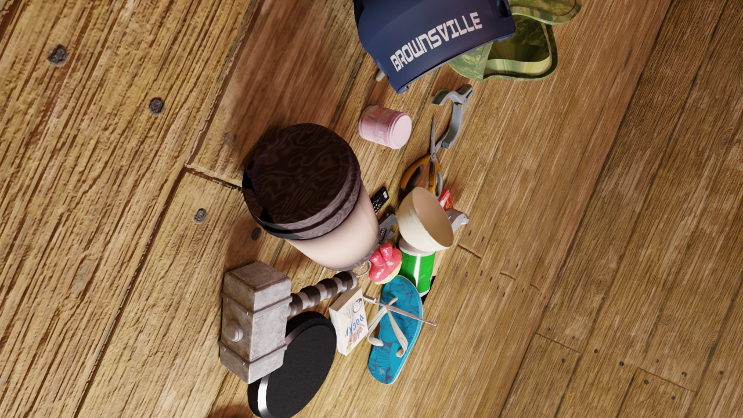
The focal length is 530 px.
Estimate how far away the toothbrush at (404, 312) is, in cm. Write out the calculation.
Edge pixels: (363, 299), (436, 323)
Physical span parallel to the image plane ≈ 16.5 cm
Span in pixels = √((436 - 363)² + (323 - 299)²) = 77 px
Depth = focal length · physical span / span in pixels = 530 · 16.5 / 77 = 113.6 cm
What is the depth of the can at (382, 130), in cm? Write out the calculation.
Edge pixels: (359, 118), (410, 135)
Physical span parallel to the image plane ≈ 9.8 cm
Span in pixels = √((410 - 359)² + (135 - 118)²) = 54 px
Depth = focal length · physical span / span in pixels = 530 · 9.8 / 54 = 96.2 cm
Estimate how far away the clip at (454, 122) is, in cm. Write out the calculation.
Edge pixels: (467, 83), (444, 148)
Physical span parallel to the image plane ≈ 15.5 cm
Span in pixels = √((467 - 444)² + (148 - 83)²) = 69 px
Depth = focal length · physical span / span in pixels = 530 · 15.5 / 69 = 119.1 cm
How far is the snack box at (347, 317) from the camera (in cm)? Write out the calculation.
Edge pixels: (343, 292), (355, 347)
Physical span parallel to the image plane ≈ 12.1 cm
Span in pixels = √((355 - 343)² + (347 - 292)²) = 56 px
Depth = focal length · physical span / span in pixels = 530 · 12.1 / 56 = 114.5 cm
